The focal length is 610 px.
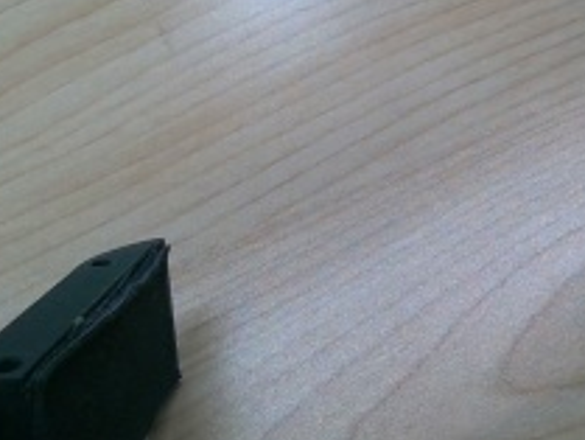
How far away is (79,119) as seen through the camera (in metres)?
0.132

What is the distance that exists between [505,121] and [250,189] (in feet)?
0.174

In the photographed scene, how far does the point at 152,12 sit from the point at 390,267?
0.275 feet

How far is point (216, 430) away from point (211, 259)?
0.100 ft

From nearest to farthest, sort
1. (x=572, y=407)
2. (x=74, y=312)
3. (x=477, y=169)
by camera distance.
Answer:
(x=74, y=312), (x=572, y=407), (x=477, y=169)

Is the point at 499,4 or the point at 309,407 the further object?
the point at 499,4

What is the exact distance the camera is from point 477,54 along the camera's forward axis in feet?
0.427

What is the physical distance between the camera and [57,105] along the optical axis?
0.135 meters

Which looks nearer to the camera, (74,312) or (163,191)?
(74,312)

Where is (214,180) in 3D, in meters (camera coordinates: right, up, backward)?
(-0.015, 0.008, -0.121)

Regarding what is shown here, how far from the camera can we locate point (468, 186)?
0.374 ft

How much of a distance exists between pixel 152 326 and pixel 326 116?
61 millimetres

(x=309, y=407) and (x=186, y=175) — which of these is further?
(x=186, y=175)

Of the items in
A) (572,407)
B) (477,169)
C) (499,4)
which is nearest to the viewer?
(572,407)

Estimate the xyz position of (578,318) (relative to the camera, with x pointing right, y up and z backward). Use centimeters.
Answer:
(4.9, -1.7, -9.9)

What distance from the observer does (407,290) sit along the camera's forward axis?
105mm

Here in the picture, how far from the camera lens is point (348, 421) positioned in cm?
9.5

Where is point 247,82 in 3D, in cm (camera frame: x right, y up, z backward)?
(-0.9, 2.9, -13.3)

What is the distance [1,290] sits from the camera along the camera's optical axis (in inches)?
4.51

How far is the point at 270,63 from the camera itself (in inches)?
5.31

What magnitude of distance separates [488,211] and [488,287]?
15 mm

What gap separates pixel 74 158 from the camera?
0.127m
